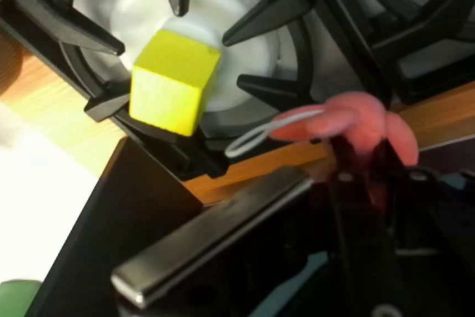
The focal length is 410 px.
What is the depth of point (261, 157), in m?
0.252
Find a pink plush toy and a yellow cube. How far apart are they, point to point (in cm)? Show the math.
Pink plush toy: pixel (354, 117), depth ≈ 15.3 cm
Yellow cube: pixel (176, 62), depth ≈ 16.0 cm
Gap in the image plane ≈ 7.2 cm
Depth gap = 16.0 − 15.3 = 0.7 cm
Straight-line distance = √(gap in the image plane² + depth gap²) = √(7.2² + 0.7²) = 7.2 cm
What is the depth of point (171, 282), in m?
0.088
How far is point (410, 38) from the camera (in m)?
0.144
